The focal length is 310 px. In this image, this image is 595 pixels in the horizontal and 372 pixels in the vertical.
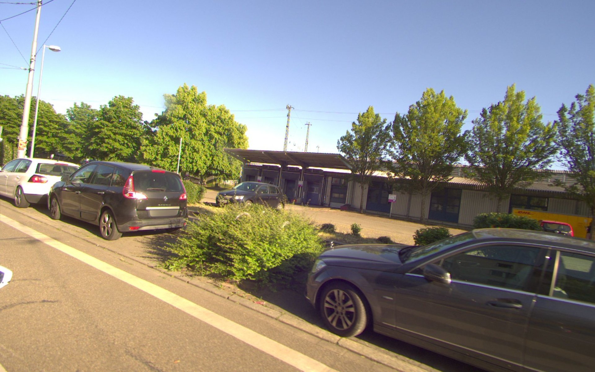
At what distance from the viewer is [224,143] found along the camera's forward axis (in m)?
44.9

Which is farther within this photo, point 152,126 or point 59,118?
point 59,118

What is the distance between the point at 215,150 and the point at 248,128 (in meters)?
5.74

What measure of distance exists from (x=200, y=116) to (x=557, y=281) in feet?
151

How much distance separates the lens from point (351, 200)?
106ft

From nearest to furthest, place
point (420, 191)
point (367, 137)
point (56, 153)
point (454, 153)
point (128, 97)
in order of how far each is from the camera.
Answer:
point (454, 153)
point (367, 137)
point (420, 191)
point (128, 97)
point (56, 153)

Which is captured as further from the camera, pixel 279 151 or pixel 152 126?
pixel 152 126

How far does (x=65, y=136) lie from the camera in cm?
4773

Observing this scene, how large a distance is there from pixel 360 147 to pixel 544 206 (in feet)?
49.1

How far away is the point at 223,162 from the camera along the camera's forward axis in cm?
4360

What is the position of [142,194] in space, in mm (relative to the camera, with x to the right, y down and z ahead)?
(-3312, 9, 6480)

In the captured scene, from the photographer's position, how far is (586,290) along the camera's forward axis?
343 cm

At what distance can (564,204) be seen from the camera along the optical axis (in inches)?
915

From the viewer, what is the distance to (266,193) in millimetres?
14702

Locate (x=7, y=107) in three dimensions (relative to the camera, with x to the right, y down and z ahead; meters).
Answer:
(-50.86, -14.65, 53.42)

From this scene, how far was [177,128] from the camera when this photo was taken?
41.7 meters

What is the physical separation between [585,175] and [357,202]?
684 inches

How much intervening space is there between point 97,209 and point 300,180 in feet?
93.6

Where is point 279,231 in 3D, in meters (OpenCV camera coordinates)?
(-0.29, 0.55, 4.70)

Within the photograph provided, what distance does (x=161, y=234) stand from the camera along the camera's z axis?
7.69m

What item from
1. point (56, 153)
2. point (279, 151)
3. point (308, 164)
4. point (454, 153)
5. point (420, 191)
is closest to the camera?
point (454, 153)

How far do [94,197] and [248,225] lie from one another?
4132mm

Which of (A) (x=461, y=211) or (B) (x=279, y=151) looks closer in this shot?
(A) (x=461, y=211)
